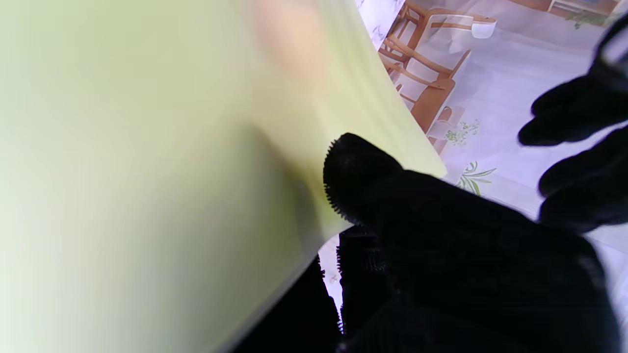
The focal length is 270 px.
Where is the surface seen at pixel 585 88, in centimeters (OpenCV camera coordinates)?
(14.7, -4.8, 13.9)

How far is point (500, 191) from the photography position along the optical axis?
52.3 cm

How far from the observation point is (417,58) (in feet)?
2.202

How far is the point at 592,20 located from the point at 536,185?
40.3 centimetres

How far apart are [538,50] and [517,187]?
32.7 cm

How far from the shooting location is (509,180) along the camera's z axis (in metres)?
0.525

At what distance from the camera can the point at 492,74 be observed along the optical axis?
0.608 m

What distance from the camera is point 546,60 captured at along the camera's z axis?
575 millimetres

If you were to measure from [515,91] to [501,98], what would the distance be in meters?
0.030

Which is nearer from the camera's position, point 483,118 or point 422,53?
point 483,118

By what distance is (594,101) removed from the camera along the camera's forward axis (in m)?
0.135

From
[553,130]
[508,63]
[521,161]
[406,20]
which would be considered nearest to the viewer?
[553,130]

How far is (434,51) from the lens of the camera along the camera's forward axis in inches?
26.15

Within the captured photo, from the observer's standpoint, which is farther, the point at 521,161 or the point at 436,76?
the point at 436,76

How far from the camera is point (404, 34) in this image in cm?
67.8

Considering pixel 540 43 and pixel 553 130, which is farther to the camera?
pixel 540 43

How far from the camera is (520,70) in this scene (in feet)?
1.931

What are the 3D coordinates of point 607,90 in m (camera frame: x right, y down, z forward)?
(0.150, -0.045, 0.131)

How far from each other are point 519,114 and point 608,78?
0.533m

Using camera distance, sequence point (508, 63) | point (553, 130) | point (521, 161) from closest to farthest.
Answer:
point (553, 130) → point (521, 161) → point (508, 63)

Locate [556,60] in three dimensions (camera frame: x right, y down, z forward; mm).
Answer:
(536, -257, 568)

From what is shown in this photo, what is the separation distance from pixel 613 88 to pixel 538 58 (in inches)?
24.34

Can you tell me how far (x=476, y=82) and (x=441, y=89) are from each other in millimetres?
73
